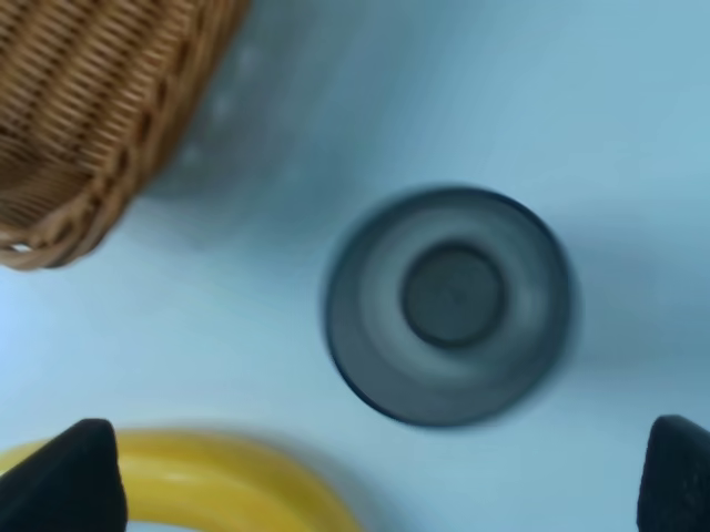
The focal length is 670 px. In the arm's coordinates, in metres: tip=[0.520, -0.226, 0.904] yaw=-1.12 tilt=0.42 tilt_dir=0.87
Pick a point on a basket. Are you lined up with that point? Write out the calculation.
Basket: pixel (104, 78)
Where the gripper would land: (421, 330)
Error right in the image ≈ -0.138 m
Error up in the image ≈ 0.108 m
Image right, in the arm's axes = (cos(yaw), sin(yaw)) = (cos(-1.12), sin(-1.12)) = (0.436, -0.900)
Image up, in the arm's axes = (-sin(yaw), cos(yaw)) = (0.900, 0.436)
Move = error right × image right + error up × image up = -0.138 × (0.436, -0.900) + 0.108 × (0.900, 0.436) = (0.037, 0.171) m
New position = tip + move = (0.520, -0.226) + (0.037, 0.171) = (0.557, -0.055) m
Length of the move = √(0.037² + 0.171²) = 0.175 m
Lined up (within 0.02 m)? 0.175 ≥ 0.02, so no
